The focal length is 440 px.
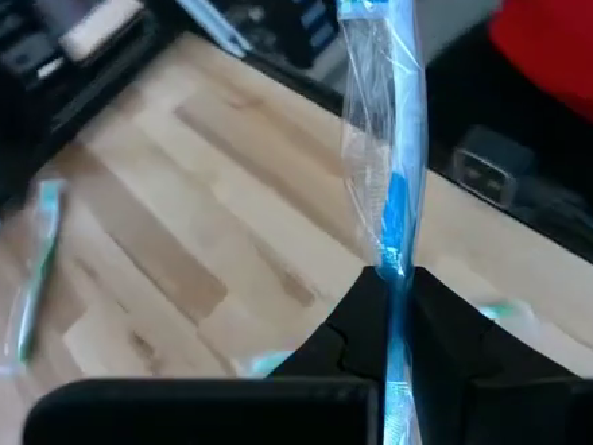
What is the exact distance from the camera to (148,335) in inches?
15.00

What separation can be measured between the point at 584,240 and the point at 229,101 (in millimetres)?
357

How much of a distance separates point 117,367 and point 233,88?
0.291 meters

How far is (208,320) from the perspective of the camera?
366mm

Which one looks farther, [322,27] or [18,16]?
[322,27]

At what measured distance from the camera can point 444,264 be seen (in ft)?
1.034

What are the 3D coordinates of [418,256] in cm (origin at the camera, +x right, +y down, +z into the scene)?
(9.3, 2.6, 32.5)

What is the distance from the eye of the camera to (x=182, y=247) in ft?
1.339

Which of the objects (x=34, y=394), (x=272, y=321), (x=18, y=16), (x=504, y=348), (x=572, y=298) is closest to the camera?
(x=504, y=348)

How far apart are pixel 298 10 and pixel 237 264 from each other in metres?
0.424

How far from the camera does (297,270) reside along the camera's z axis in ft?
1.169

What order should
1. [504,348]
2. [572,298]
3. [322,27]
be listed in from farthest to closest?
[322,27] > [572,298] > [504,348]

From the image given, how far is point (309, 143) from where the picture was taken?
1.341 feet

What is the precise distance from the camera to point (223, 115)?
1.523 feet

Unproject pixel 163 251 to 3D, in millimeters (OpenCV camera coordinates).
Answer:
(-119, 26, 413)

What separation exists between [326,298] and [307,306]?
16 mm

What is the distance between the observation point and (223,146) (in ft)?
1.459

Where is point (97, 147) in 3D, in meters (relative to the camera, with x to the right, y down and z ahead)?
(-0.217, -0.083, 0.511)

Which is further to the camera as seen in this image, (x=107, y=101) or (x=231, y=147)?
(x=107, y=101)

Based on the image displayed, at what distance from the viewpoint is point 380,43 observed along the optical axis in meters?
0.101

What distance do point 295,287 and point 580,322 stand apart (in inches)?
8.06

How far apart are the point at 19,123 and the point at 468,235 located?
0.934ft

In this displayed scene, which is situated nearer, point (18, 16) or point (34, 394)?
point (18, 16)
